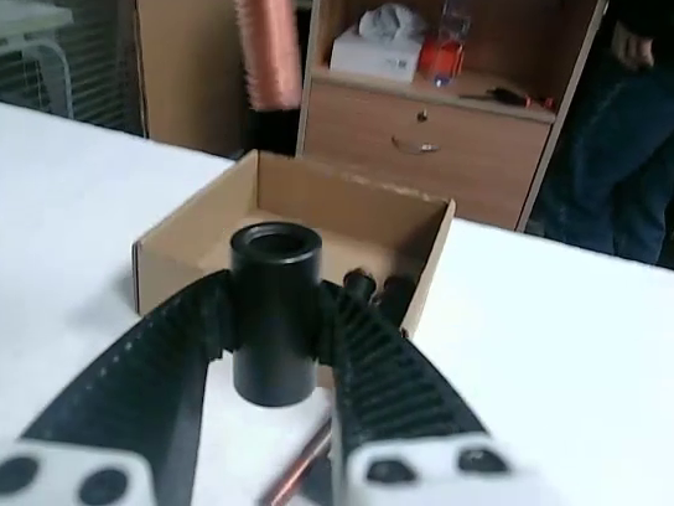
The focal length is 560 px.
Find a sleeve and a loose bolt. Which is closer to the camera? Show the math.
Sleeve: pixel (276, 282), depth ≈ 12.1 cm
Loose bolt: pixel (302, 469), depth ≈ 23.6 cm
Depths: 12.1 < 23.6
Answer: sleeve
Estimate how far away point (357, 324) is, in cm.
11.7
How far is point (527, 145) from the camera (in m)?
1.114
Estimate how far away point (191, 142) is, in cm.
139.6
